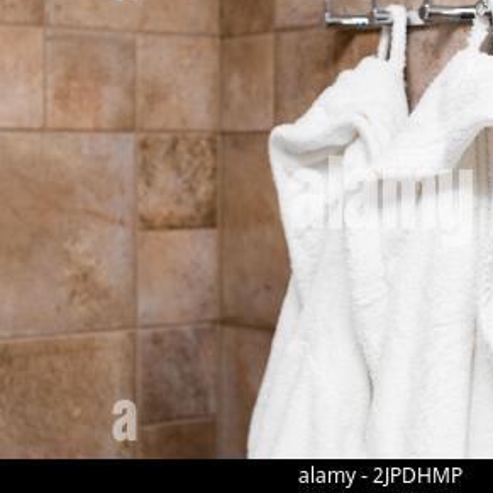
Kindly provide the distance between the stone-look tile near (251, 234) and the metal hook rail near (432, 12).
Approx. 0.56 m

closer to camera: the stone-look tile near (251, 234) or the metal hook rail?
The metal hook rail

